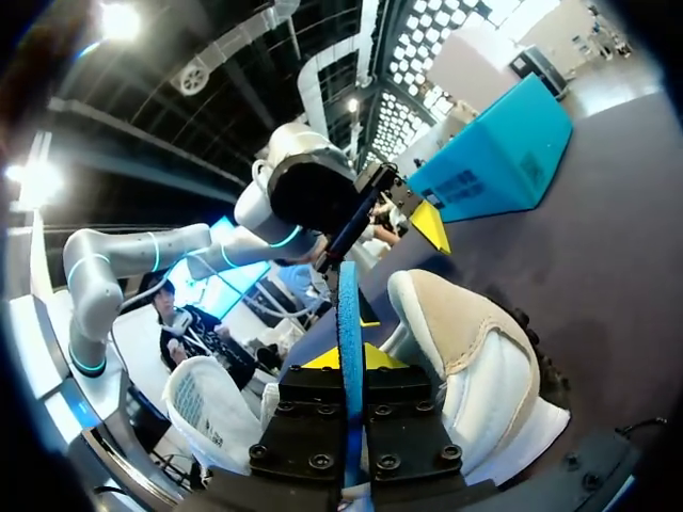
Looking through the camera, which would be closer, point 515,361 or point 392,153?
point 515,361

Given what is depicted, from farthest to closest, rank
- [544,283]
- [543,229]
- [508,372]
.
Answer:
[543,229] > [544,283] > [508,372]

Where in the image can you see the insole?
(348, 299)

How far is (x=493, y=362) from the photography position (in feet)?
0.204

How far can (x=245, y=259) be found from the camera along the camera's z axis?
1.534 feet

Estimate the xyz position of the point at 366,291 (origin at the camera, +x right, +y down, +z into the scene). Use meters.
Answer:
(0.028, 0.082, 0.624)

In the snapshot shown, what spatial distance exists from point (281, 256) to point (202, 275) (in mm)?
320

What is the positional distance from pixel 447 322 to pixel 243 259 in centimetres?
49.1

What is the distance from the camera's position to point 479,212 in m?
0.357

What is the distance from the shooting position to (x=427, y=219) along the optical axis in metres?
0.159

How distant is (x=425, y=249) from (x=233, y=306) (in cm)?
169.1

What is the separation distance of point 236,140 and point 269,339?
4844mm

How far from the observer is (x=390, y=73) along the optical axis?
498.5 cm

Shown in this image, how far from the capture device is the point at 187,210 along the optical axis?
181.75 inches

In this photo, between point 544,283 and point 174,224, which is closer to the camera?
point 544,283

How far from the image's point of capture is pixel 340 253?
24.3cm

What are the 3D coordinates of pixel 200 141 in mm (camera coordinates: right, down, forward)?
(-3590, -2779, 3669)

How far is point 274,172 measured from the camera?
0.192m
